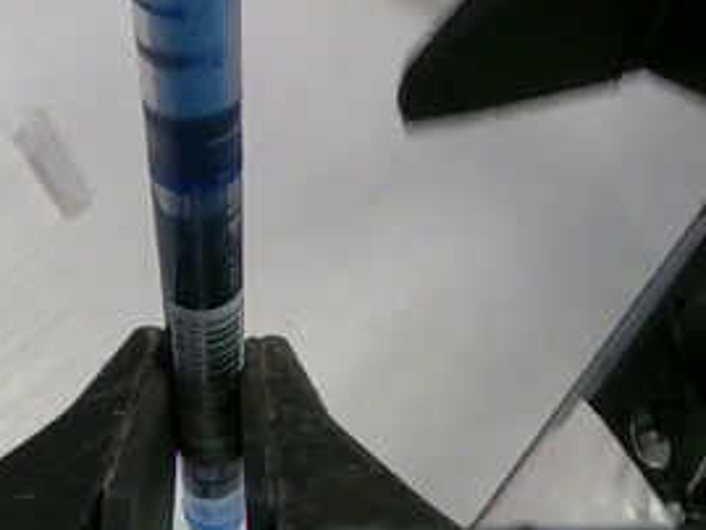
**What distance separates the point at (686, 106) from the camera? (Unit: inches) Answer in a sentence.**
Looking through the camera, the point at (686, 106) is about 28 inches away.

**Give the 3D distance separating the point at (691, 114) and the point at (644, 282). (Unit: inches) Answer in a sentence.**
A string stretched from the point at (691, 114) to the point at (644, 282) would measure 6 inches.

**How far is the point at (691, 114) from where the picture was taken? (Unit: inches) Answer in a sentence.**
The camera is separated from the point at (691, 114) by 28 inches.

**Depth estimate for the point at (644, 282), please. (Unit: inches) Answer in a sentence.**
The distance between the lens and the point at (644, 282) is 24 inches.

**I'd like the distance from the camera to the point at (513, 98). (Unit: inches) Answer in a sentence.**
The range from the camera to the point at (513, 98) is 8 inches.

